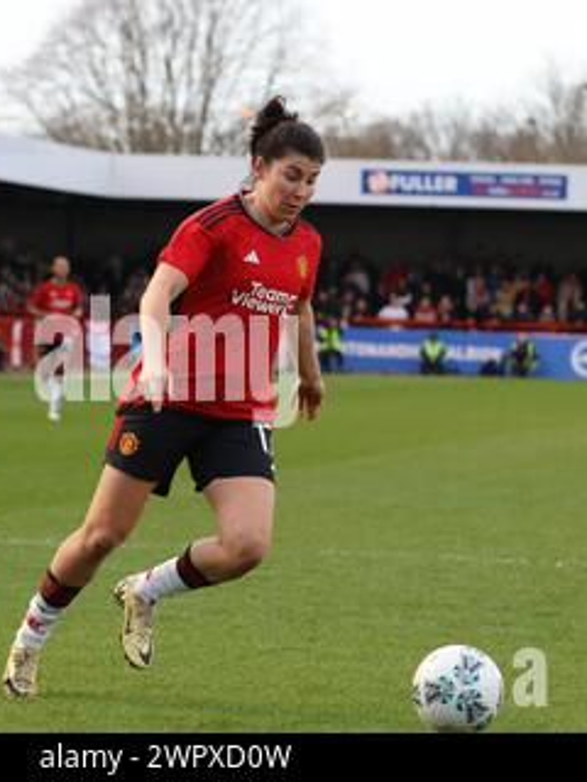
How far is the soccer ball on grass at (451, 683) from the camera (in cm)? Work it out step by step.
Edges: (410, 688), (504, 688)
Physical span ≈ 31.1 cm
Span in pixels = 504 − 410 = 94 px
Focal length ≈ 1970 px
Distance from the camera = focal length × physical span ÷ span in pixels = 1970 × 31.1 ÷ 94 = 651.8 cm
